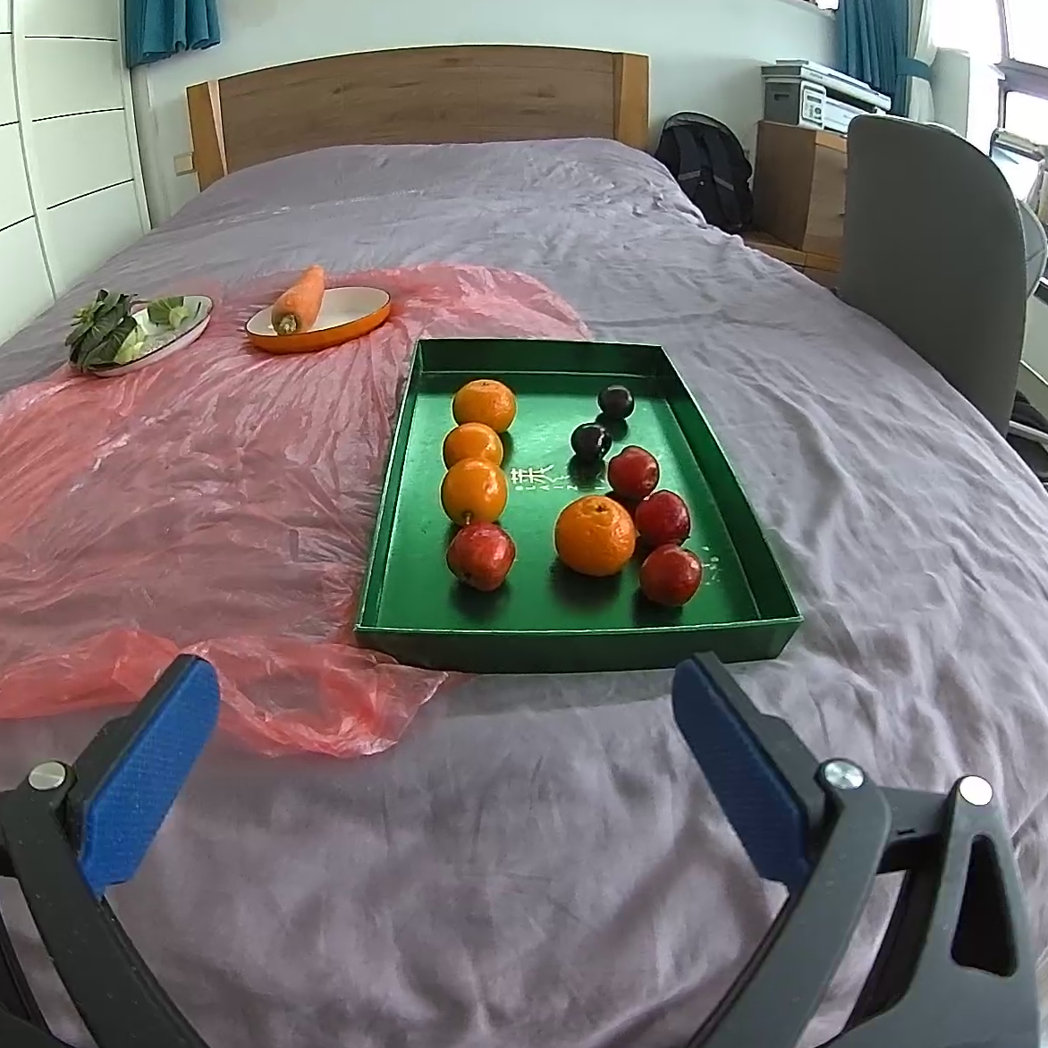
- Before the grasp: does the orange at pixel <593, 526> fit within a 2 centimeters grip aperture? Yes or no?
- no
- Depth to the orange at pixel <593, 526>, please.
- 27.9 centimeters
